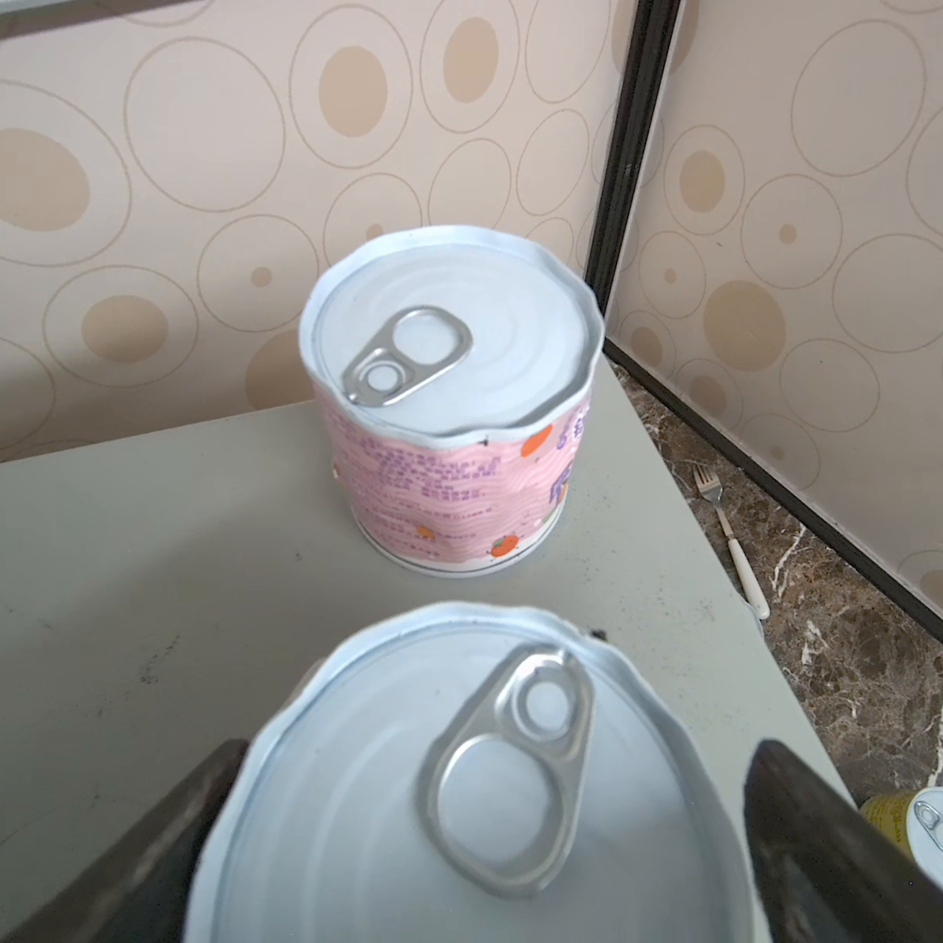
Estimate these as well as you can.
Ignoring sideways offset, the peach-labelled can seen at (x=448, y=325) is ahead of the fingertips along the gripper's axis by 7.1 centimetres.
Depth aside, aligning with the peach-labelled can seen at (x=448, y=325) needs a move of 1.2 centimetres to the left and 5.9 centimetres up.
